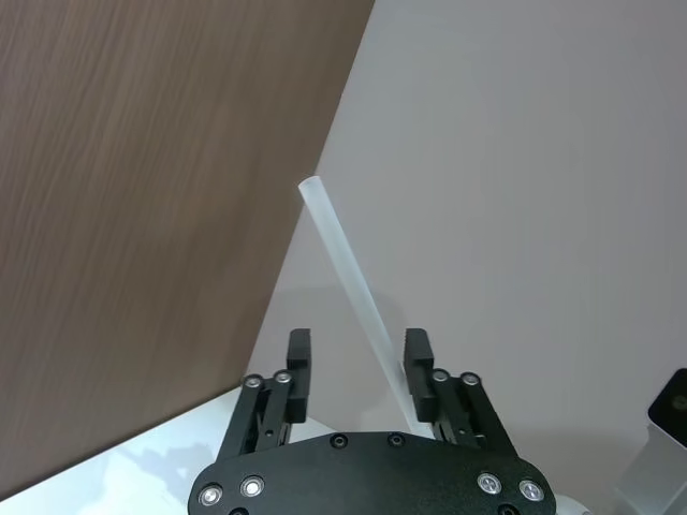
deeper of point <84, 460> and the straw at <338, 259>:
point <84, 460>
deeper of point <181, 208> and point <311, 240>:
point <311, 240>
deeper of point <365, 172> and point <507, 472>:
point <365, 172>
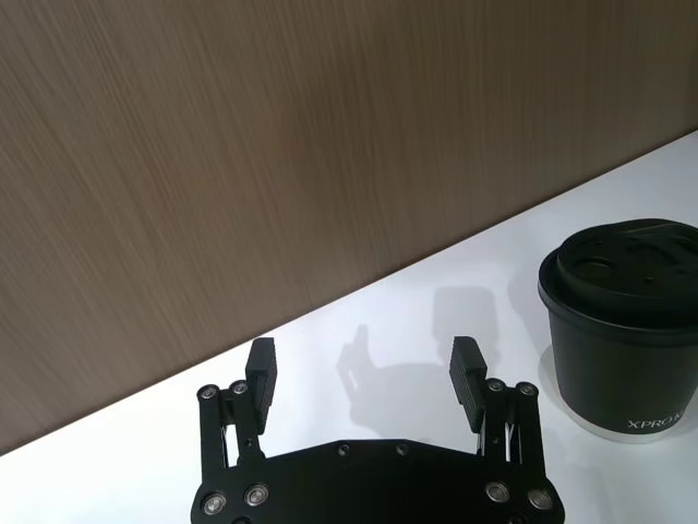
deeper of the cup at <633, 329> and point <418, 372>:
point <418, 372>
deeper of point <161, 465> and point <558, 158>:
point <558, 158>
deeper of point <95, 430> and point <486, 204>:
point <486, 204>
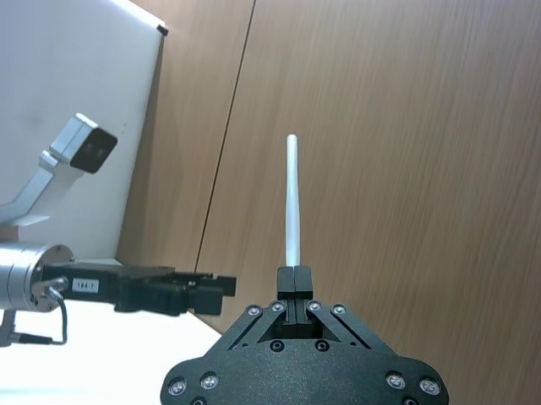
deeper of point <509, 385> and point <187, 376>:
point <509, 385>
deeper of point <297, 83> and point <456, 381>:
point <297, 83>
deeper of point <166, 249> and point <122, 186>:
point <122, 186>
